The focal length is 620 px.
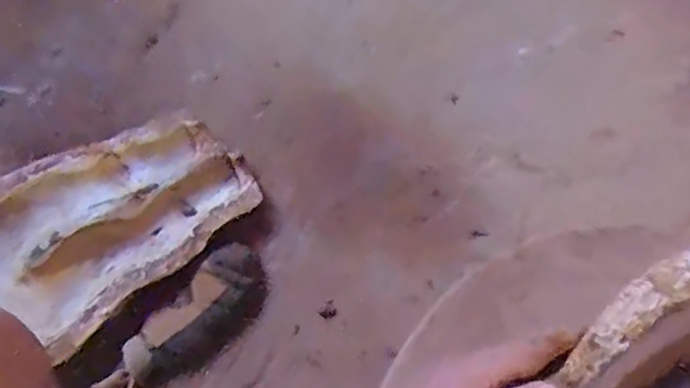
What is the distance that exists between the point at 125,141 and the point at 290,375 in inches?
13.87

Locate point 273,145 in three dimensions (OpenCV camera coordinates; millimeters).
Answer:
(-93, -63, 807)

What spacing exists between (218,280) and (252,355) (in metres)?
0.095

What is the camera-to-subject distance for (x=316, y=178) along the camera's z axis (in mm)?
800

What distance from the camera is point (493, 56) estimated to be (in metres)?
0.856

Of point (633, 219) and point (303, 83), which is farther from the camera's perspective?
point (303, 83)

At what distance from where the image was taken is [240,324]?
72.3cm

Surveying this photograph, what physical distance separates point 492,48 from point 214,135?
396 millimetres

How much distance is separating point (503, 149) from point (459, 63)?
0.141 m

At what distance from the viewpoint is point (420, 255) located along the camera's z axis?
29.44 inches

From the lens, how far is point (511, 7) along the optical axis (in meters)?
0.880

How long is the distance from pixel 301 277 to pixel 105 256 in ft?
0.762

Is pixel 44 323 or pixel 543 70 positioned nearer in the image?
pixel 44 323

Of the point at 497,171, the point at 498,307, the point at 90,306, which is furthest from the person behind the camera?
the point at 497,171

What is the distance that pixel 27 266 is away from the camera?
0.713 m

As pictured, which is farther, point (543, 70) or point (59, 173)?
point (543, 70)

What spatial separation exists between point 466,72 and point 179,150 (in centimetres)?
39.9

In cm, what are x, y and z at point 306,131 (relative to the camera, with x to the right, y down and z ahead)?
(-5.1, -8.3, 82.0)

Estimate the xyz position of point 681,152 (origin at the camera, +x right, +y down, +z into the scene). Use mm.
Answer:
(408, -51, 764)

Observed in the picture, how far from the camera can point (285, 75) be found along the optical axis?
33.01 inches

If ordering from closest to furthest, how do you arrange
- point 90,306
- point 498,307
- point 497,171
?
1. point 498,307
2. point 90,306
3. point 497,171

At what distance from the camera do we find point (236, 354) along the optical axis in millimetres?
716

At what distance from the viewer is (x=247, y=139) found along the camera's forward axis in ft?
2.634
